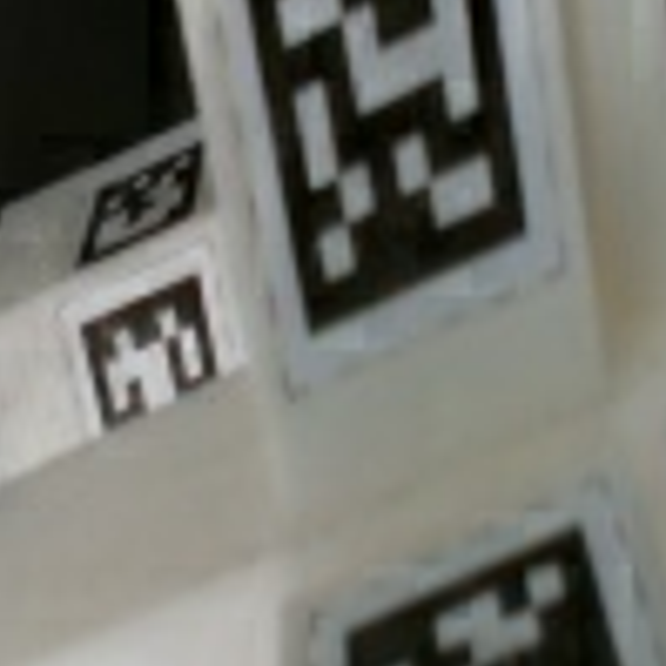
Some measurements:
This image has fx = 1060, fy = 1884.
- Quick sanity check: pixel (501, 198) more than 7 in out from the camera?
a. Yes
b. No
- b
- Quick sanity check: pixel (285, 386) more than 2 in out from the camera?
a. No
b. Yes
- b
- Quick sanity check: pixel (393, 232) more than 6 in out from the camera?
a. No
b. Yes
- a
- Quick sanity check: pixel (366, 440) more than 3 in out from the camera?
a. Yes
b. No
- a
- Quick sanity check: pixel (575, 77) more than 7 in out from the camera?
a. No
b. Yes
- a
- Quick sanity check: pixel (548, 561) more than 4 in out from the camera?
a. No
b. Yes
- a
